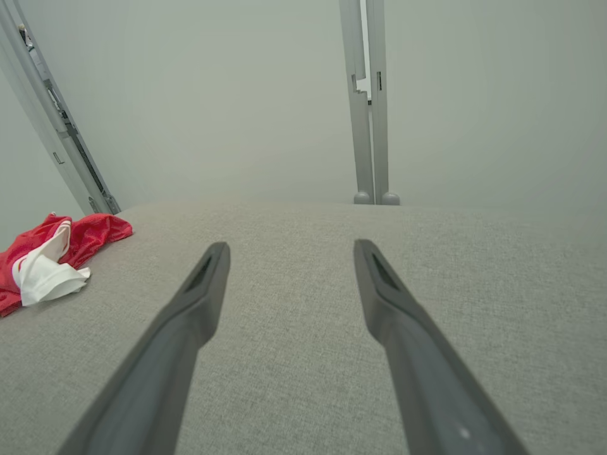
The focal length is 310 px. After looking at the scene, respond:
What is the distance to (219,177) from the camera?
93.7cm

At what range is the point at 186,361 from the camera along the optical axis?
6.9cm

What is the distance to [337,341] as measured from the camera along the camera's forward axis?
0.246 metres

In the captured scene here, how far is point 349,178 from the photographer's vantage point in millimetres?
776

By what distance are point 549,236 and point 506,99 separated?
360 mm

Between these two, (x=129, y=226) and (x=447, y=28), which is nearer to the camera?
(x=129, y=226)

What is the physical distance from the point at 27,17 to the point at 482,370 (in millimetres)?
1421

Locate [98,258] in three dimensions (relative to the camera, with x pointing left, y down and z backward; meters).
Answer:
(0.299, 0.046, -0.433)

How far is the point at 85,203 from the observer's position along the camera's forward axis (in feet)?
3.092

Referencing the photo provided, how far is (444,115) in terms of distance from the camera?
0.624 metres

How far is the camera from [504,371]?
0.207 m

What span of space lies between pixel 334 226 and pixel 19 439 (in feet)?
1.198

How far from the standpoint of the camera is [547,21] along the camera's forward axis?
49.4 cm

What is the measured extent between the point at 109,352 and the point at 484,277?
347 millimetres

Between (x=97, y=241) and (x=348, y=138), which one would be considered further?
(x=348, y=138)

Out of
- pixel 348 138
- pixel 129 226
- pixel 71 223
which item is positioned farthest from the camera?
pixel 348 138

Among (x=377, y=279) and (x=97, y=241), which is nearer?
(x=377, y=279)

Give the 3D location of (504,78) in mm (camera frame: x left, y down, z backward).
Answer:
(-348, -260, -556)

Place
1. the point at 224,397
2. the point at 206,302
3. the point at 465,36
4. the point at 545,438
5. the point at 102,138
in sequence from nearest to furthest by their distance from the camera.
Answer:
the point at 206,302 → the point at 545,438 → the point at 224,397 → the point at 465,36 → the point at 102,138

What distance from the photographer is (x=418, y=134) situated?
66.0cm

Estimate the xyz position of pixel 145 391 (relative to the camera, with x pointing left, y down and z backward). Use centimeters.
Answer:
(3.0, 3.1, -5.7)

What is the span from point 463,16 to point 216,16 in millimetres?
509

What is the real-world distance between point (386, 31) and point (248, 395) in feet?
2.098
